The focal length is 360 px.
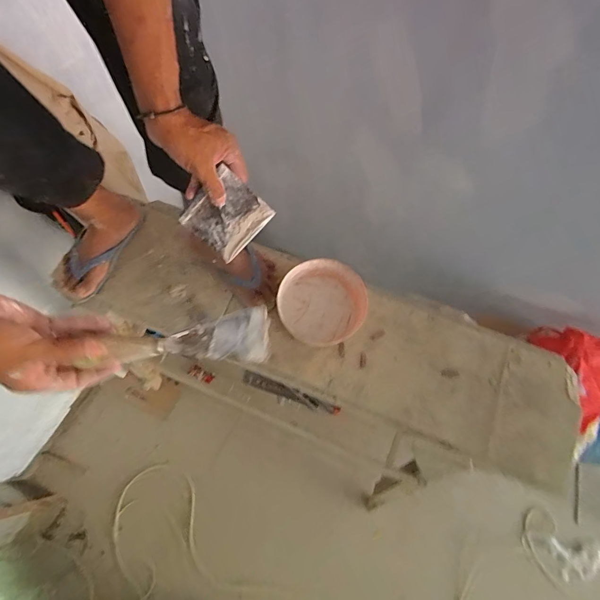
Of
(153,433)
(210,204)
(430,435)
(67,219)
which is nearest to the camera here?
(210,204)

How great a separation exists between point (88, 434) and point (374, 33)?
76.00 inches

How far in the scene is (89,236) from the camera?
74.0 cm

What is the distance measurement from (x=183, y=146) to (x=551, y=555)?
215.4 cm

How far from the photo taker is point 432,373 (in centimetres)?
72.6

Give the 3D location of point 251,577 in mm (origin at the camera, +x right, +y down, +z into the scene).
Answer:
(-211, 1195, 1534)

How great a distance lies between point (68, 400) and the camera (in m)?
1.684

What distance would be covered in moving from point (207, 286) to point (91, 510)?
1448mm

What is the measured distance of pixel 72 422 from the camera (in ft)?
5.615

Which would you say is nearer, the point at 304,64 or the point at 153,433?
the point at 304,64

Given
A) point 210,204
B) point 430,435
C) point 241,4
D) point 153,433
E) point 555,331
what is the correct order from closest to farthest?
point 210,204
point 430,435
point 241,4
point 555,331
point 153,433

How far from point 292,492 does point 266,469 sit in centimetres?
16.9

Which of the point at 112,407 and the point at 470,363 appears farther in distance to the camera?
the point at 112,407

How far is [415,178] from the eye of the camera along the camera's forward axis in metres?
1.079

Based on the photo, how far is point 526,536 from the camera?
1.614 meters

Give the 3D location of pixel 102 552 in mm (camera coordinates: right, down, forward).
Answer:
(-844, 1081, 1522)

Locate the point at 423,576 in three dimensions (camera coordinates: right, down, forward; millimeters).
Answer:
(547, 1225, 1574)

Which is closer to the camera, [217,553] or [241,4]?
[241,4]

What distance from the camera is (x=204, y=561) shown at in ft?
5.017

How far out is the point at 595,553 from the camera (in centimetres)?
155.6

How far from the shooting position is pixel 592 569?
156.1cm

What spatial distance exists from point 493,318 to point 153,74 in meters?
1.362

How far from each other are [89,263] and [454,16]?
859mm
